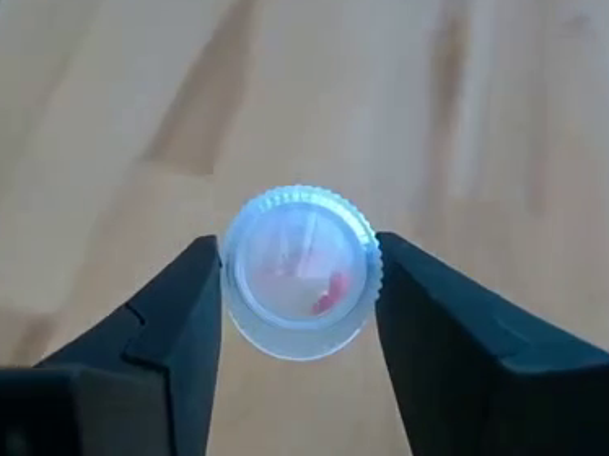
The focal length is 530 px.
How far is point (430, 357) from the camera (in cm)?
7.5
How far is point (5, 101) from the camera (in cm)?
23.2
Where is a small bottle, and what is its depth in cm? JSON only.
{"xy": [298, 246], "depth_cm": 9.8}
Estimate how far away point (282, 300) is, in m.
0.10
